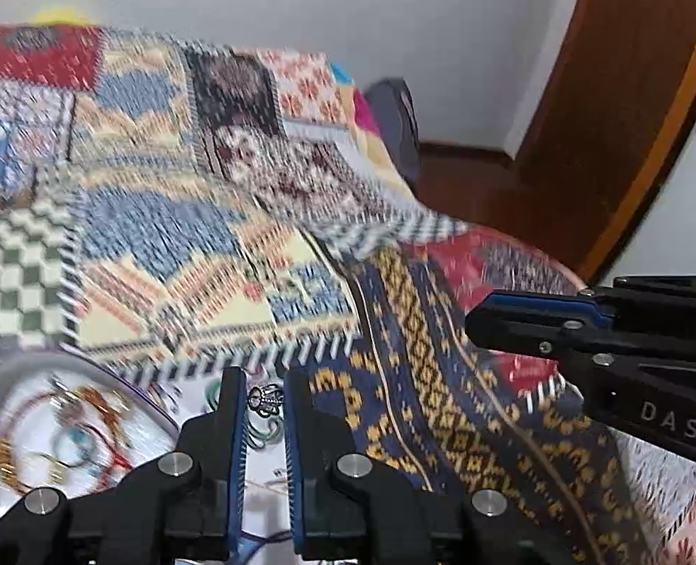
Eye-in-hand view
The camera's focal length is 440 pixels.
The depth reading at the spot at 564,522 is 20.0 cm.
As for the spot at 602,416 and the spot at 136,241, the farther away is the spot at 136,241.
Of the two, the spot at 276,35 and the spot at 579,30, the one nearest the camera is the spot at 276,35.
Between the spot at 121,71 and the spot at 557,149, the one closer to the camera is the spot at 121,71.
